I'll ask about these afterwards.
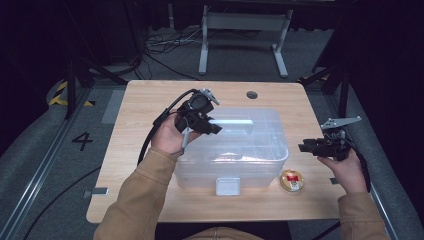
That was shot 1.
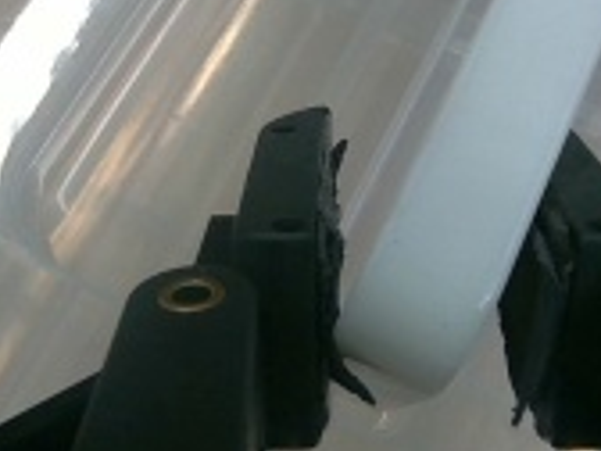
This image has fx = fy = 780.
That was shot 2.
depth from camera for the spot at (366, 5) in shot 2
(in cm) Roughly 32.8 cm
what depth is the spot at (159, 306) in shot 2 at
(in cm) Roughly 7.7 cm
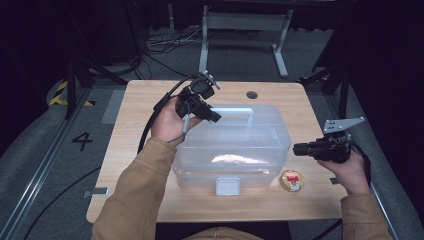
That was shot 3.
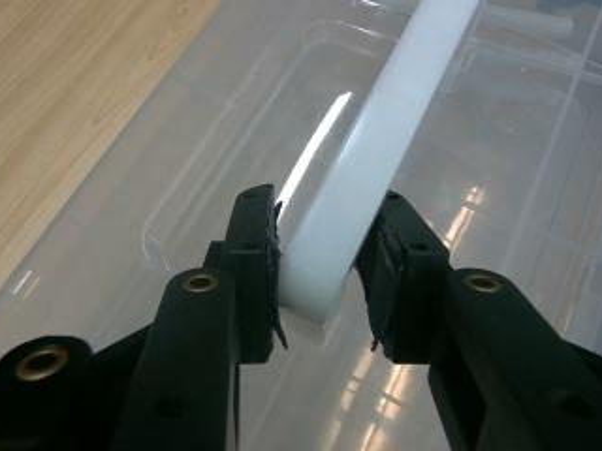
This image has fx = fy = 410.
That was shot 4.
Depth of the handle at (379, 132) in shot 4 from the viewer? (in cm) Roughly 10.4 cm
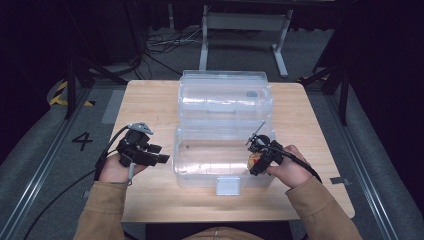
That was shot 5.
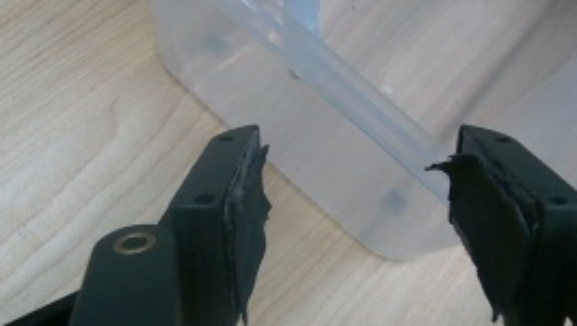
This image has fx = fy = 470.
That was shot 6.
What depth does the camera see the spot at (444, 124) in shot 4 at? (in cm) Roughly 35.9 cm
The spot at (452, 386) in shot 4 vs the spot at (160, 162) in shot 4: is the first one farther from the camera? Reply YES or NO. NO
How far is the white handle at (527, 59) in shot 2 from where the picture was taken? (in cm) Roughly 9.3 cm
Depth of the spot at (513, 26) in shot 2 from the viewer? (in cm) Roughly 9.5 cm
